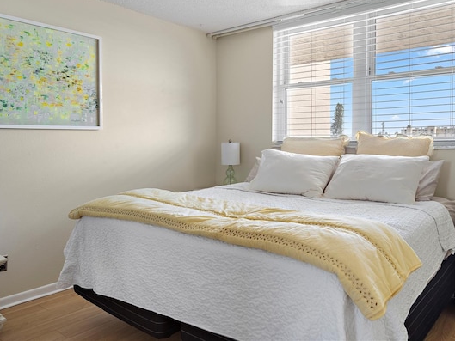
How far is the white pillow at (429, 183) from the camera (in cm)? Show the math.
Edges: (434, 160), (423, 200)
Physical size ≈ 29.8 cm
Size in the image = sqrt((434 - 423)^2 + (200 - 160)^2) = 41 px
Focal length ≈ 370 px
Distance = focal length * physical size / size in the image = 370 * 29.8 / 41 = 268.9 cm
